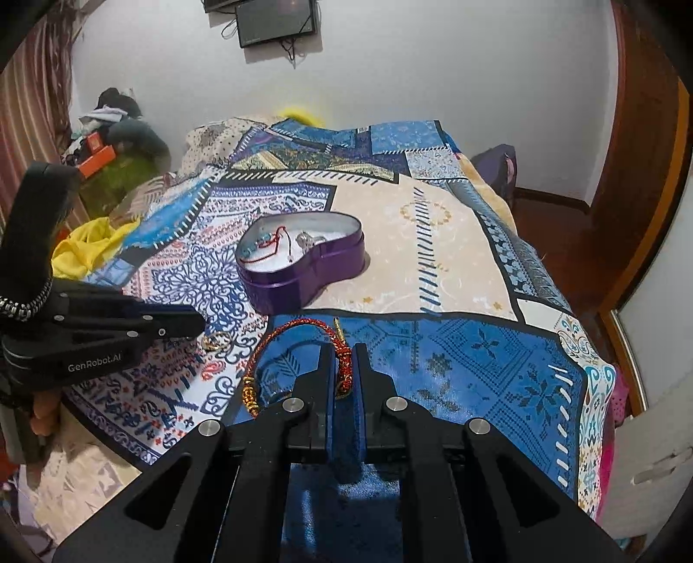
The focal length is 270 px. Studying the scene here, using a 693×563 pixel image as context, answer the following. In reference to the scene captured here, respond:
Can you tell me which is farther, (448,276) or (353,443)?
(448,276)

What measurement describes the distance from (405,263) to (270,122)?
0.718 metres

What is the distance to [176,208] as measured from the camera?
30.3cm

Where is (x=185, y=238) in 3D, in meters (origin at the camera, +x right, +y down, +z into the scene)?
(-0.181, -0.057, 0.277)

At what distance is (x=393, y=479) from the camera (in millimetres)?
93

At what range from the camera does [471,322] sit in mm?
149

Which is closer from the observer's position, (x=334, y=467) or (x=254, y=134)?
(x=334, y=467)

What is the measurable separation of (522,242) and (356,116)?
128.6 centimetres

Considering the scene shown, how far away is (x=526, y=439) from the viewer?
8.9cm

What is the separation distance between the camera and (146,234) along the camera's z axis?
27.4 cm

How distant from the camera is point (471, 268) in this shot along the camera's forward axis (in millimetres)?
191

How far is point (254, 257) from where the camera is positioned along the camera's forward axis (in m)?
0.195

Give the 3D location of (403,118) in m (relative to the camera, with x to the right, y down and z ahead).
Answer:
(0.349, -0.889, 1.180)

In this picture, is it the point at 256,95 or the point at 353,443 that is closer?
the point at 353,443

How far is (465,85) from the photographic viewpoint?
0.972 metres

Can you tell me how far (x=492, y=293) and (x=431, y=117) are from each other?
4.557 feet

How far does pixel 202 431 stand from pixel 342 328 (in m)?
0.106
